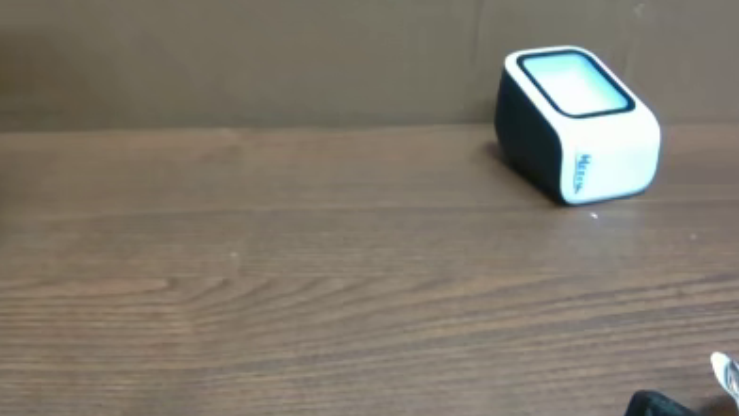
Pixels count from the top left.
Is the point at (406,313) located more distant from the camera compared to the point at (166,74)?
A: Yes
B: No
B: No
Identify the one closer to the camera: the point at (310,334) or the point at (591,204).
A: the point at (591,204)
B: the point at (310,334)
B: the point at (310,334)
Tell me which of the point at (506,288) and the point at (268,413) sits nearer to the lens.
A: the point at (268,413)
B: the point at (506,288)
A: the point at (268,413)
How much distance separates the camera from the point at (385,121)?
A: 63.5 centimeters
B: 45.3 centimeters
A: 63.5 centimeters
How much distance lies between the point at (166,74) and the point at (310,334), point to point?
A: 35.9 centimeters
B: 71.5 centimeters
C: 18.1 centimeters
A: 35.9 centimeters
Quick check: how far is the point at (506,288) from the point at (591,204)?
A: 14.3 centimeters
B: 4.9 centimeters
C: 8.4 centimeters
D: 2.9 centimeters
A: 14.3 centimeters
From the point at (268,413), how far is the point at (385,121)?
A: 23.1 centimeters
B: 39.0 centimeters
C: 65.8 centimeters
B: 39.0 centimeters
